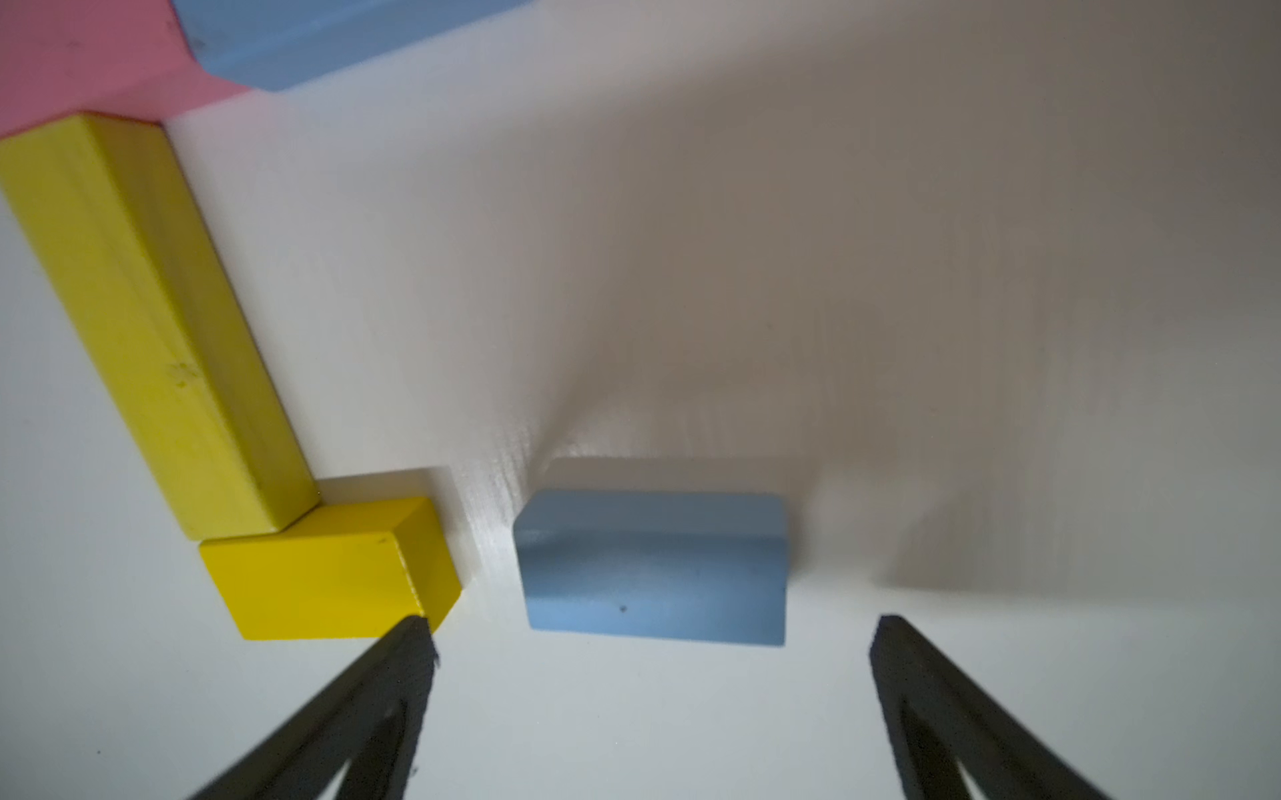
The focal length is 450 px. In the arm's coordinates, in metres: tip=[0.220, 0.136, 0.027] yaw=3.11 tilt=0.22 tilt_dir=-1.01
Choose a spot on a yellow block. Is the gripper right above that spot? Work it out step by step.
Yellow block: at (331, 579)
Going straight down, the gripper lands at: (647, 631)
Gap right in the image ≈ -0.082 m
Gap up in the image ≈ 0.000 m
Image right, in the arm's axes = (cos(yaw), sin(yaw)) = (cos(3.11), sin(3.11)) = (-1.000, 0.032)
Image up, in the arm's axes = (-sin(yaw), cos(yaw)) = (-0.032, -1.000)
Move = gap right * image right + gap up * image up = -0.082 * (-1.000, 0.032) + 0.000 * (-0.032, -1.000) = (0.082, -0.003) m
Target = tip + move = (0.220, 0.136) + (0.082, -0.003) = (0.302, 0.133) m
Length of the move = sqrt(0.082^2 + (-0.003)^2) = 0.082 m
Lined up (within 0.02 m)? 0.082 >= 0.02, so no
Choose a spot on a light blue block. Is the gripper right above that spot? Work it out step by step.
Light blue block: at (669, 565)
Going straight down, the gripper lands at: (647, 631)
Gap right in the image ≈ 0.005 m
Gap up in the image ≈ 0.016 m
Image right, in the arm's axes = (cos(yaw), sin(yaw)) = (cos(3.11), sin(3.11)) = (-1.000, 0.032)
Image up, in the arm's axes = (-sin(yaw), cos(yaw)) = (-0.032, -1.000)
Move = gap right * image right + gap up * image up = 0.005 * (-1.000, 0.032) + 0.016 * (-0.032, -1.000) = (-0.006, -0.016) m
Target = tip + move = (0.220, 0.136) + (-0.006, -0.016) = (0.214, 0.120) m
Length of the move = sqrt((-0.006)^2 + (-0.016)^2) = 0.017 m
Lined up (within 0.02 m)? 0.017 < 0.02, so yes
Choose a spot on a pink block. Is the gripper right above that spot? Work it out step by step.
Pink block: at (135, 73)
Going straight down, the gripper lands at: (647, 631)
Gap right in the image ≈ -0.094 m
Gap up in the image ≈ 0.104 m
Image right, in the arm's axes = (cos(yaw), sin(yaw)) = (cos(3.11), sin(3.11)) = (-1.000, 0.032)
Image up, in the arm's axes = (-sin(yaw), cos(yaw)) = (-0.032, -1.000)
Move = gap right * image right + gap up * image up = -0.094 * (-1.000, 0.032) + 0.104 * (-0.032, -1.000) = (0.091, -0.107) m
Target = tip + move = (0.220, 0.136) + (0.091, -0.107) = (0.311, 0.029) m
Length of the move = sqrt(0.091^2 + (-0.107)^2) = 0.140 m
Lined up (within 0.02 m)? 0.140 >= 0.02, so no
